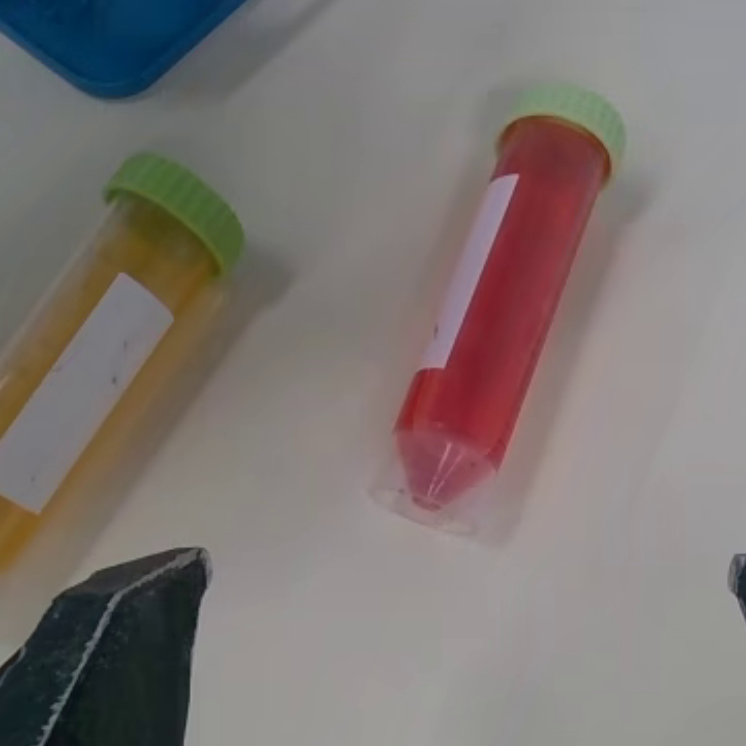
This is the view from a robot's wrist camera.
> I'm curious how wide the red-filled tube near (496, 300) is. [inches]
1.2 inches
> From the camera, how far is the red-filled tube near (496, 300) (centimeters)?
21.0 centimeters
